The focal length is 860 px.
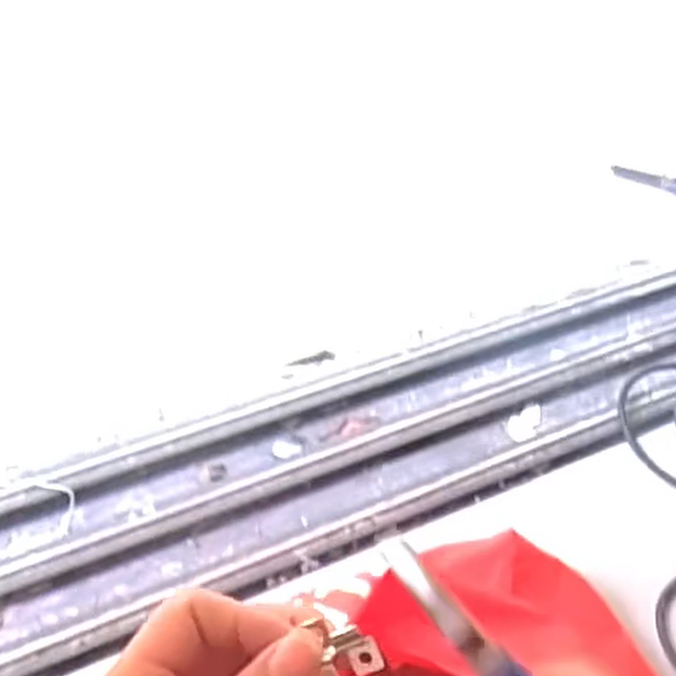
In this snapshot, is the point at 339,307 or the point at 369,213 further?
the point at 369,213

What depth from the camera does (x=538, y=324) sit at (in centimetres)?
83.7

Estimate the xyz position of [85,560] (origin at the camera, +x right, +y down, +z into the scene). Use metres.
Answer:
(-0.192, 0.170, 0.654)

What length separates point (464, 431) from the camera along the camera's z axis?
764mm

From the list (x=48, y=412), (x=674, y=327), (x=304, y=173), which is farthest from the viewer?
(x=304, y=173)

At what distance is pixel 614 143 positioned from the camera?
1069 millimetres

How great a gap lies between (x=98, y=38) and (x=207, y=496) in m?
0.79

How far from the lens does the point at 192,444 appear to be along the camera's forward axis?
0.73 m

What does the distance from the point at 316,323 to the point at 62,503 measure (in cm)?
30.2

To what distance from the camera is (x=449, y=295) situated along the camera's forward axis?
35.00 inches

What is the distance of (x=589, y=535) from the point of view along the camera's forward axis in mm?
697

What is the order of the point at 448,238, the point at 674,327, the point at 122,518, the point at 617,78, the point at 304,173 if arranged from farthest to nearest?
the point at 617,78 → the point at 304,173 → the point at 448,238 → the point at 674,327 → the point at 122,518

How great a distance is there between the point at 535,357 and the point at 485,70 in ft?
1.81

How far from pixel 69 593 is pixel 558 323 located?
50.8 centimetres

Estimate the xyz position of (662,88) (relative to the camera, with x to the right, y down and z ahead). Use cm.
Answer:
(43.9, -33.7, 115.9)

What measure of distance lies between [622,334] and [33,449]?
56.1cm

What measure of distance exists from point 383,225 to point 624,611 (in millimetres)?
510

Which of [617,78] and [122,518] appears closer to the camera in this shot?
[122,518]

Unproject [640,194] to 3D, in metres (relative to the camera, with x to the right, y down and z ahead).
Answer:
(0.358, -0.170, 1.009)

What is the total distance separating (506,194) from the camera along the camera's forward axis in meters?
1.01

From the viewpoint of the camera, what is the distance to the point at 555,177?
1.03 metres

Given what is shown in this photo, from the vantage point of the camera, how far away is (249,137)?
3.578 feet

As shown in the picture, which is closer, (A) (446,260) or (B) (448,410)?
(B) (448,410)
